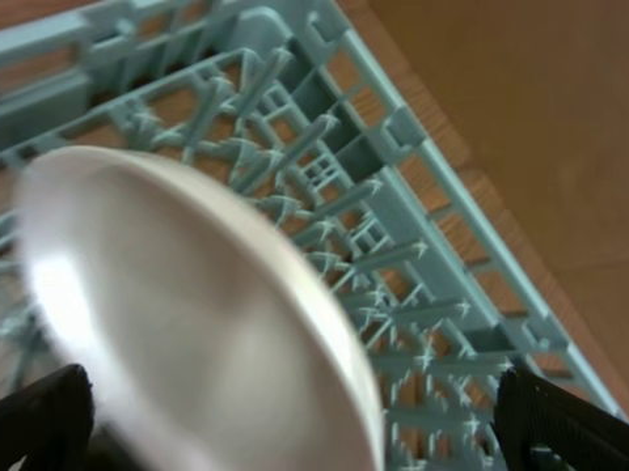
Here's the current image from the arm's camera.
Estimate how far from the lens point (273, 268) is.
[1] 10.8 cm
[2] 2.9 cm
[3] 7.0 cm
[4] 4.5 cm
[1] 10.8 cm

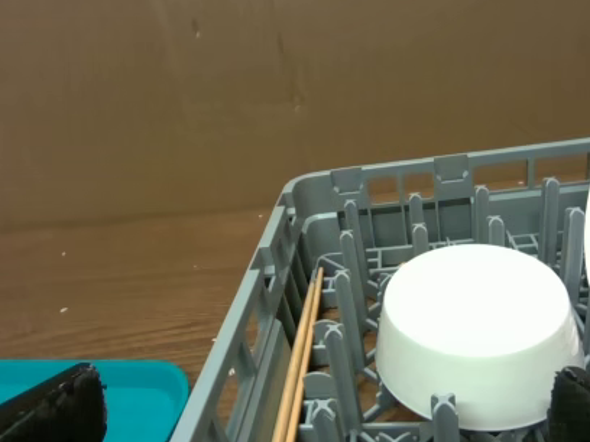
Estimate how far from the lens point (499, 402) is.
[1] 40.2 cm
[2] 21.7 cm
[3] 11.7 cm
[2] 21.7 cm

